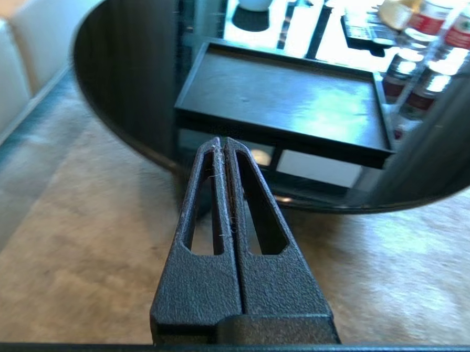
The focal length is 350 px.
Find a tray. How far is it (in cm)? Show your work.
Position in the image: (282, 92)
Edge pixels: (185, 83), (385, 122)
Size in the image = √((385 - 185)² + (122 - 83)²) = 204 px
Real size ≈ 36.4 cm
Depth = focal length × real size / size in the image = 350 × 36.4 / 204 = 62.5 cm
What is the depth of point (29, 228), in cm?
93.5
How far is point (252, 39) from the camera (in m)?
0.81
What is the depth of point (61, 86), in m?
1.35
